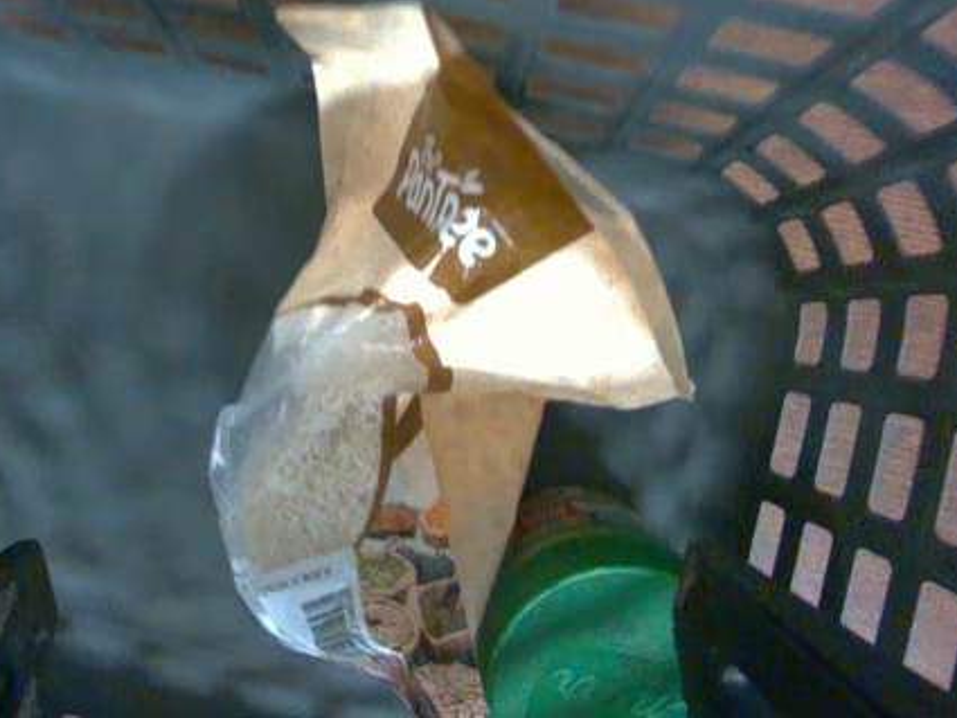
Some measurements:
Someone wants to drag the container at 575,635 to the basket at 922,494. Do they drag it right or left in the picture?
right
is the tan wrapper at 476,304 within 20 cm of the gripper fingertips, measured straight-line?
Yes
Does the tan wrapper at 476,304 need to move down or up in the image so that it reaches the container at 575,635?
down
